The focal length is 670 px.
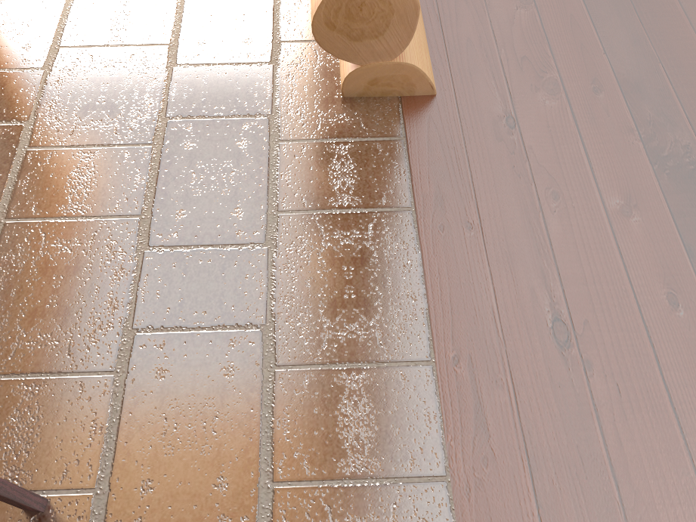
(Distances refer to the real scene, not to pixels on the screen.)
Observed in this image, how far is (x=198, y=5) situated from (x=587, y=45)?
149cm

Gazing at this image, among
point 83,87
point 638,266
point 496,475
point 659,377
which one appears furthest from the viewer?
point 83,87

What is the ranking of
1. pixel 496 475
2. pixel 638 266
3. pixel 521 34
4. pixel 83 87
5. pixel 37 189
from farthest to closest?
pixel 521 34 → pixel 83 87 → pixel 37 189 → pixel 638 266 → pixel 496 475

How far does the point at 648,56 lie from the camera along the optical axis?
2.47 metres

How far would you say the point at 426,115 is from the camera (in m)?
2.27

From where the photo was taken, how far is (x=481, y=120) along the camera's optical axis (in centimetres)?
227

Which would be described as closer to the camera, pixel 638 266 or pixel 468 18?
pixel 638 266

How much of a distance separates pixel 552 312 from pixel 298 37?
1402 millimetres

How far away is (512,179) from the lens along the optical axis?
2.11m

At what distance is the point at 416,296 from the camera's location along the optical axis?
6.10 feet

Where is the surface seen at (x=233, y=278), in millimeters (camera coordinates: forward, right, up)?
(1885, -322, -49)

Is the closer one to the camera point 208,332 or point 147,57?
point 208,332

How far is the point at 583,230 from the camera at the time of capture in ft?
6.55

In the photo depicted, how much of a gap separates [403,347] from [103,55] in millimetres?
1580

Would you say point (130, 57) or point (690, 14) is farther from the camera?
point (690, 14)

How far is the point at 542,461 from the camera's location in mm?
1595

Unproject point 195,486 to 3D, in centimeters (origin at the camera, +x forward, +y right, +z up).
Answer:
(155, -36, -52)

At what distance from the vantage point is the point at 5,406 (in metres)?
1.65

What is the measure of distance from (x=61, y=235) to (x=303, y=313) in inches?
30.3

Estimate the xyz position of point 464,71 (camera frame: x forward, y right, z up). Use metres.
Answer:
(2.41, 0.41, 0.68)

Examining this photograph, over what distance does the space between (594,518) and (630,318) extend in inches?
22.2

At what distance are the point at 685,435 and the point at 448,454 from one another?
580mm

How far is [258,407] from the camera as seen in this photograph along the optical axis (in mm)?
1663
